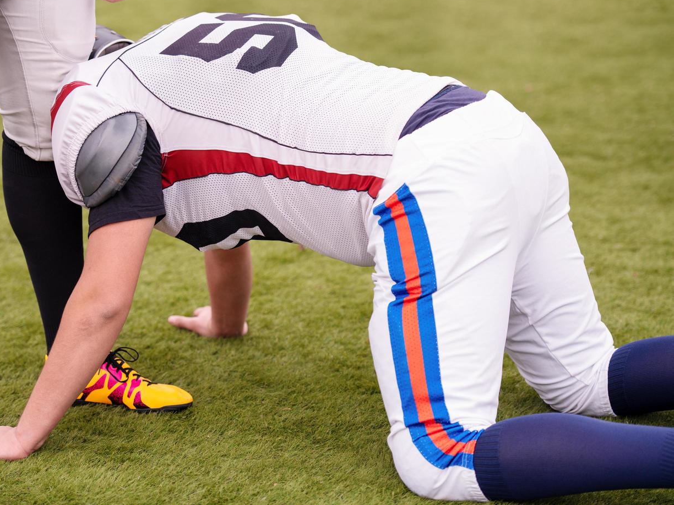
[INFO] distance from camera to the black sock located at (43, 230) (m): 2.12
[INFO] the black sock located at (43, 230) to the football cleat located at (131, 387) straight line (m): 0.31
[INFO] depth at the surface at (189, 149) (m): 1.90
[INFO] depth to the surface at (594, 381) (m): 2.00
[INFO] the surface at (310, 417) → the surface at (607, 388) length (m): 0.49
